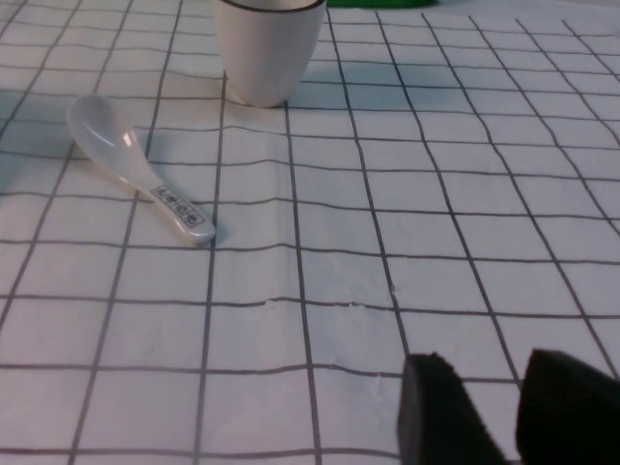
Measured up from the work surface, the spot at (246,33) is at 6.2 cm.
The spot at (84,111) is 2.6 cm above the work surface.
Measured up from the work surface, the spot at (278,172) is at 0.0 cm.
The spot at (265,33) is 6.4 cm above the work surface.
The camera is 22.7 cm above the work surface.
